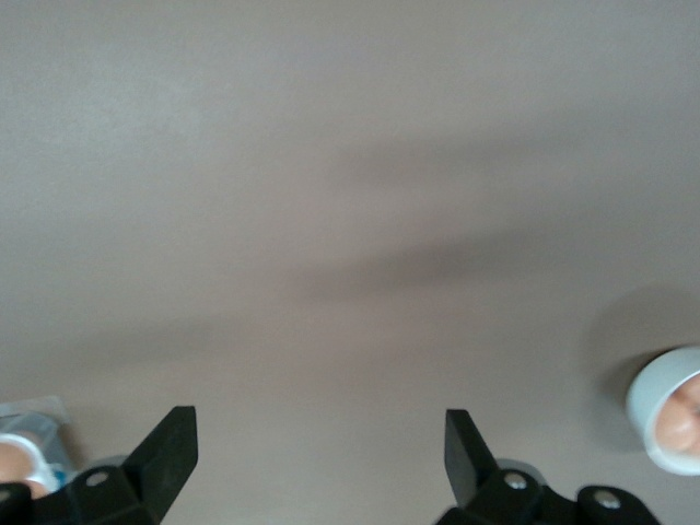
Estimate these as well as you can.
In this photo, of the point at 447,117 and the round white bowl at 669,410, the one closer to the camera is the point at 447,117.
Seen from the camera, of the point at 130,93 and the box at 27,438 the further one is the box at 27,438.
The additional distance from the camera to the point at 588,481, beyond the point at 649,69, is 13 cm.
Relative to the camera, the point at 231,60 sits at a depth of 30 cm.
